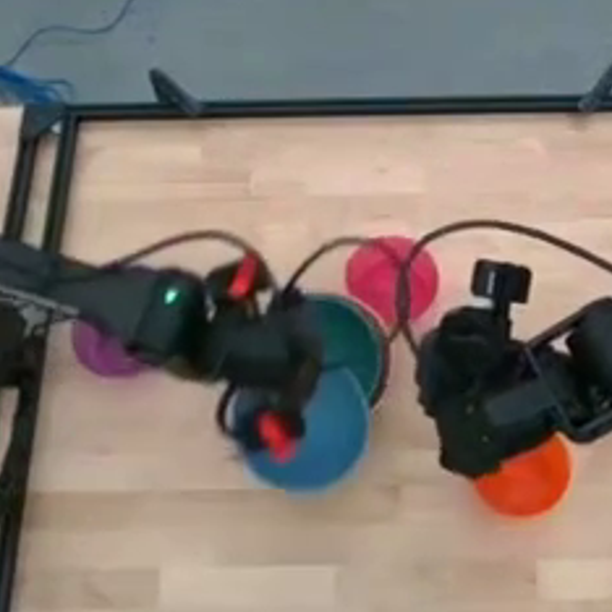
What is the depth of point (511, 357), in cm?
66.1
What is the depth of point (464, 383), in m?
0.666
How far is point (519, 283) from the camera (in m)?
0.717
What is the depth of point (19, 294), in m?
0.648
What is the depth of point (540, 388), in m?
0.590
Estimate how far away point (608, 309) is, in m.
0.573
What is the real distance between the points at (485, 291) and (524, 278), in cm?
4.1
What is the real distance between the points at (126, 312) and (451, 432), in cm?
26.6
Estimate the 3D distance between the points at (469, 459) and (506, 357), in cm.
10.2
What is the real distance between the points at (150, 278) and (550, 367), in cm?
31.7
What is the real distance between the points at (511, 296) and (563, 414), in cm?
14.9
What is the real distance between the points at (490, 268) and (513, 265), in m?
0.025
